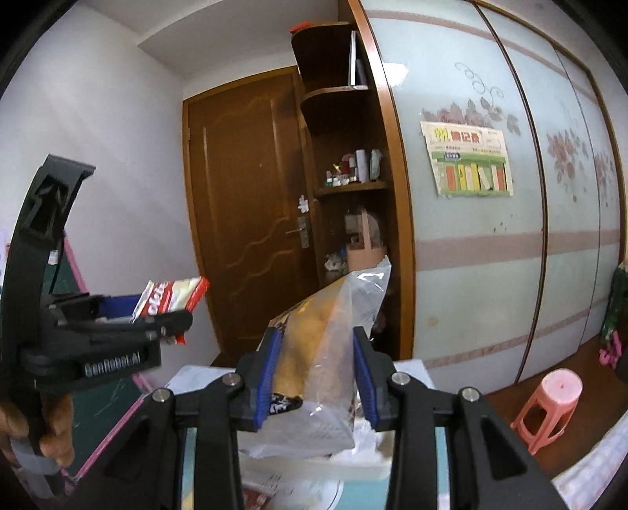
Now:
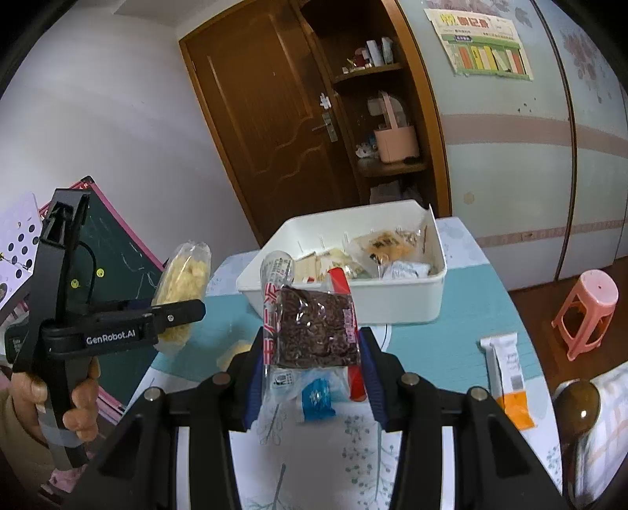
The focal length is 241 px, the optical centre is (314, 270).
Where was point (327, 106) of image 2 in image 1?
[304, 210]
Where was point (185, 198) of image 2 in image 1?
[151, 277]
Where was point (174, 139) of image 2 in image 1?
[152, 211]
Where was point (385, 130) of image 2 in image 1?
[358, 250]
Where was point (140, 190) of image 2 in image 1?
[109, 257]
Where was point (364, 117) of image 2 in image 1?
[339, 227]
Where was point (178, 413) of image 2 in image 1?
on the gripper
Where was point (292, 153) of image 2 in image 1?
[263, 252]
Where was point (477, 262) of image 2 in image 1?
hidden
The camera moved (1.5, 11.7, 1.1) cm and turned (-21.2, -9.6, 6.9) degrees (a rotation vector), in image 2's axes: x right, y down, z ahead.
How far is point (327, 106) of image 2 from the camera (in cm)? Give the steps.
Match in image 1: (304, 210)
Lens distortion: too large to triangulate
Depth ≈ 120.5 cm
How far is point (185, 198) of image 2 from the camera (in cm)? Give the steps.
Match in image 1: (151, 277)
Lens distortion: too large to triangulate
Depth ≈ 119.5 cm
